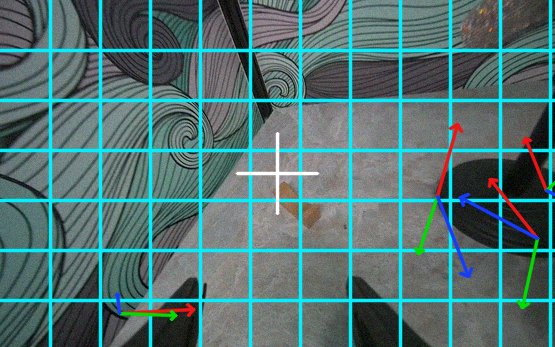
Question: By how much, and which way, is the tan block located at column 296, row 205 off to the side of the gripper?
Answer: right: 0.034 meters

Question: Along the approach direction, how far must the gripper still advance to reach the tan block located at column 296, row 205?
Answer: 0.178 meters

